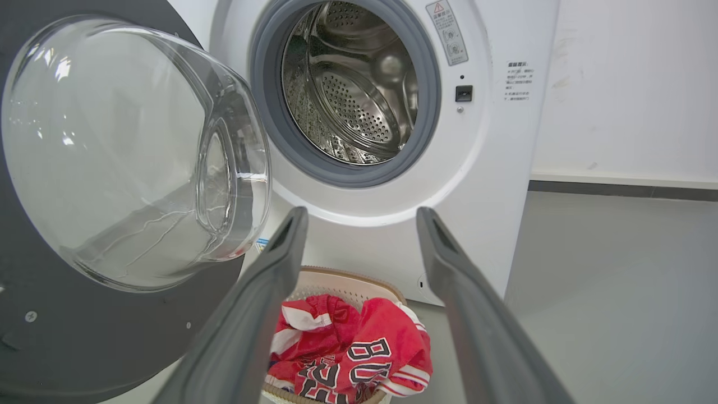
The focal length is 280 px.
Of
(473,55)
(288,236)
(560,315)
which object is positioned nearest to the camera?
(288,236)

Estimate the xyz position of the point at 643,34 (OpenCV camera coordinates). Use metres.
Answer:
(0.756, -0.433, 0.674)

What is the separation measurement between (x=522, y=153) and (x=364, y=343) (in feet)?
1.143

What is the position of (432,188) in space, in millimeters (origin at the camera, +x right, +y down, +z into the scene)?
(133, -18, 481)

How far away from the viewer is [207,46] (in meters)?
0.472

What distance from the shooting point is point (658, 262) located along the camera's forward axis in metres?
0.655

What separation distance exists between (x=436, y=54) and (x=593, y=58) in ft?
2.274

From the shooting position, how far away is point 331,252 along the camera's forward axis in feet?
2.116

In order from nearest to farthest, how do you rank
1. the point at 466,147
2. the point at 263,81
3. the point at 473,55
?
the point at 473,55, the point at 466,147, the point at 263,81

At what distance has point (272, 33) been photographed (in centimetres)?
44.5

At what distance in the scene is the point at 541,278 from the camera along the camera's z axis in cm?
67.9

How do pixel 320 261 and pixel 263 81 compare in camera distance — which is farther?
pixel 320 261

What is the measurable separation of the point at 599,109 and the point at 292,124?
894 millimetres

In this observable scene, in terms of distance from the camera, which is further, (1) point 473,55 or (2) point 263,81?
(2) point 263,81

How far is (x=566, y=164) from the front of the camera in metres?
0.910

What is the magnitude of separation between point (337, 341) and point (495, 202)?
0.388 m

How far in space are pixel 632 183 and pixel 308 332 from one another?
1.089 m

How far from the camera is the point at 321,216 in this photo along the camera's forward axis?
0.596 m

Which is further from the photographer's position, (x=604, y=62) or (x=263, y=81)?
(x=604, y=62)

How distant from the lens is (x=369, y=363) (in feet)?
1.190

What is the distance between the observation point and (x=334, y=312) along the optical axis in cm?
56.7

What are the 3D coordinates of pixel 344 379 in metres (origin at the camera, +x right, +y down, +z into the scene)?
(-0.015, 0.236, 0.357)

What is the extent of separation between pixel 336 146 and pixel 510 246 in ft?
1.817
